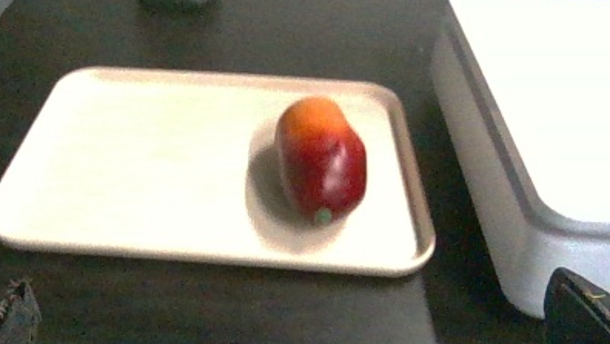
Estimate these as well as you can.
Horizontally, the beige tray near 139,164 is offset from the gripper to the left.
Relative to the gripper, the dark red mango near 319,158 is on the right.
The forward offset of the beige tray near 139,164 from the gripper's fingertips along the gripper's axis is 33.7 centimeters.
